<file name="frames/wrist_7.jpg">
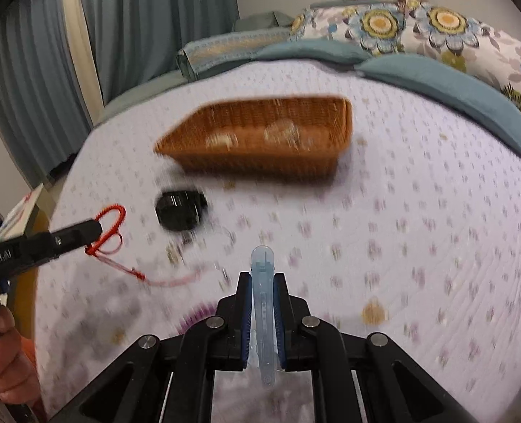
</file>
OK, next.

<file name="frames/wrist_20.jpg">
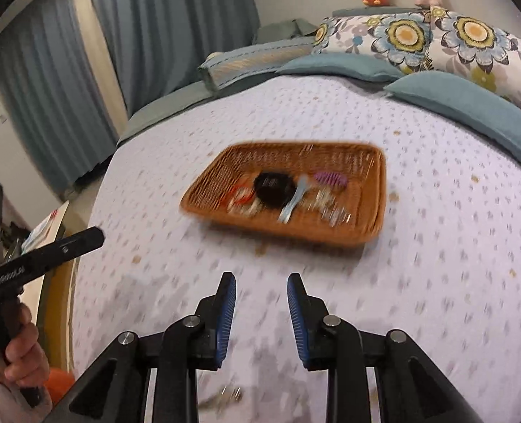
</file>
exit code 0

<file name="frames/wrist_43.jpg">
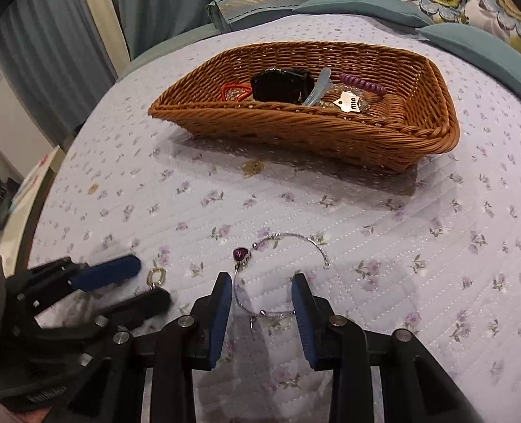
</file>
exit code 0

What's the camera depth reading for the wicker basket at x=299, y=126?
13.1 cm

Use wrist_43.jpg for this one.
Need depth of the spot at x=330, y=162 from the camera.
17.4 cm

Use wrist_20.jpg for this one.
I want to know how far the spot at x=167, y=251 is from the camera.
33.3 cm

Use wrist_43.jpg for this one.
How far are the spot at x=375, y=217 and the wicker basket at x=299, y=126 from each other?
7.8 cm

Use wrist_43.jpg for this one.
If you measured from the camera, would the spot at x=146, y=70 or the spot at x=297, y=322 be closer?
the spot at x=297, y=322

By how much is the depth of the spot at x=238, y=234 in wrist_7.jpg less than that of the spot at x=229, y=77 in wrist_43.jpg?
4.6 cm

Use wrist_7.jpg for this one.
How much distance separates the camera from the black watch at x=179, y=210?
23.4 cm

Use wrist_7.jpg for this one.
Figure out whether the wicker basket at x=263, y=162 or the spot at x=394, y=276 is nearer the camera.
the spot at x=394, y=276

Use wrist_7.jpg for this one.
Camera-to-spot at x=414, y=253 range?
17.2 cm

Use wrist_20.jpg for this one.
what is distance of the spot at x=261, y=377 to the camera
17.5 cm

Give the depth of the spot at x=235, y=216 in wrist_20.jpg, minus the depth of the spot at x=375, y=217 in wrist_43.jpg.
14.0 cm

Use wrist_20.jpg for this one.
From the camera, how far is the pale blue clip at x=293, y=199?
31.4 cm

